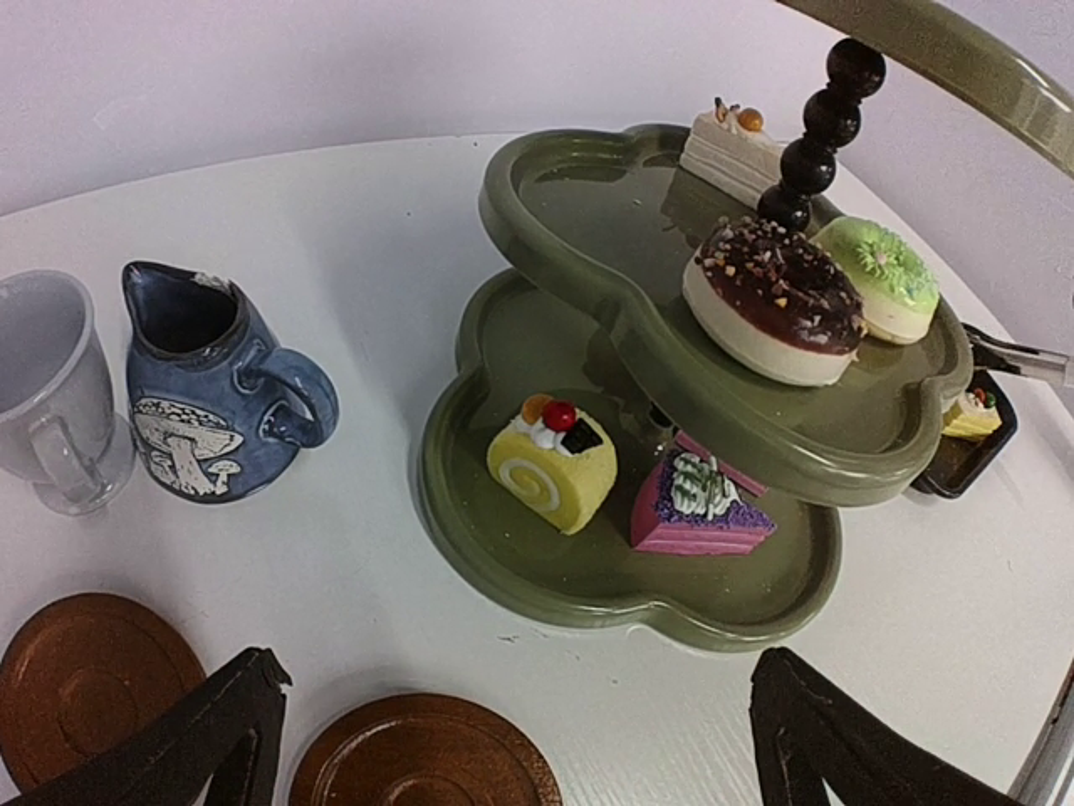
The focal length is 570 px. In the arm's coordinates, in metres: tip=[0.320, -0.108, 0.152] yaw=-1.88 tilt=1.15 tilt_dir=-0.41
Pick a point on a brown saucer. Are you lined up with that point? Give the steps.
Brown saucer: at (420, 756)
Spot straight below the gripper: (443, 748)
Gap right in the image ~ -0.009 m
Gap up in the image ~ -0.005 m
Image right, in the arm's axes = (cos(yaw), sin(yaw)) = (cos(-1.88), sin(-1.88)) = (-0.304, -0.953)
Image up, in the arm's axes = (-sin(yaw), cos(yaw)) = (0.953, -0.304)
Move = gap right * image right + gap up * image up = -0.009 * (-0.304, -0.953) + (-0.005) * (0.953, -0.304) = (-0.002, 0.010) m
New position = tip + move = (0.320, -0.108) + (-0.002, 0.010) = (0.318, -0.098) m
Length of the move = sqrt((-0.002)**2 + 0.010**2) = 0.010 m
Lined up (within 0.02 m)? 0.010 < 0.02, so yes
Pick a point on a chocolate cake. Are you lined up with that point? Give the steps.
Chocolate cake: at (772, 303)
Spot straight below the gripper: (443, 748)
Gap right in the image ~ 0.078 m
Gap up in the image ~ 0.109 m
Image right, in the arm's axes = (cos(yaw), sin(yaw)) = (cos(-1.88), sin(-1.88)) = (-0.304, -0.953)
Image up, in the arm's axes = (-sin(yaw), cos(yaw)) = (0.953, -0.304)
Move = gap right * image right + gap up * image up = 0.078 * (-0.304, -0.953) + 0.109 * (0.953, -0.304) = (0.080, -0.107) m
New position = tip + move = (0.320, -0.108) + (0.080, -0.107) = (0.400, -0.215) m
Length of the move = sqrt(0.080**2 + (-0.107)**2) = 0.134 m
Lined up (within 0.02 m)? 0.134 >= 0.02, so no
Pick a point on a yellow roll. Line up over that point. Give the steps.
Yellow roll: at (551, 462)
Spot straight below the gripper: (443, 748)
Gap right in the image ~ 0.037 m
Gap up in the image ~ 0.119 m
Image right, in the arm's axes = (cos(yaw), sin(yaw)) = (cos(-1.88), sin(-1.88)) = (-0.304, -0.953)
Image up, in the arm's axes = (-sin(yaw), cos(yaw)) = (0.953, -0.304)
Move = gap right * image right + gap up * image up = 0.037 * (-0.304, -0.953) + 0.119 * (0.953, -0.304) = (0.102, -0.071) m
New position = tip + move = (0.320, -0.108) + (0.102, -0.071) = (0.422, -0.179) m
Length of the move = sqrt(0.102**2 + (-0.071)**2) = 0.124 m
Lined up to begin with (within 0.02 m)? 0.124 >= 0.02, so no
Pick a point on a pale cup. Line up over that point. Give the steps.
Pale cup: at (42, 395)
Spot straight below the gripper: (443, 748)
Gap right in the image ~ -0.168 m
Gap up in the image ~ 0.083 m
Image right, in the arm's axes = (cos(yaw), sin(yaw)) = (cos(-1.88), sin(-1.88)) = (-0.304, -0.953)
Image up, in the arm's axes = (-sin(yaw), cos(yaw)) = (0.953, -0.304)
Move = gap right * image right + gap up * image up = -0.168 * (-0.304, -0.953) + 0.083 * (0.953, -0.304) = (0.130, 0.135) m
New position = tip + move = (0.320, -0.108) + (0.130, 0.135) = (0.450, 0.027) m
Length of the move = sqrt(0.130**2 + 0.135**2) = 0.187 m
Lined up to begin with (within 0.02 m)? 0.187 >= 0.02, so no
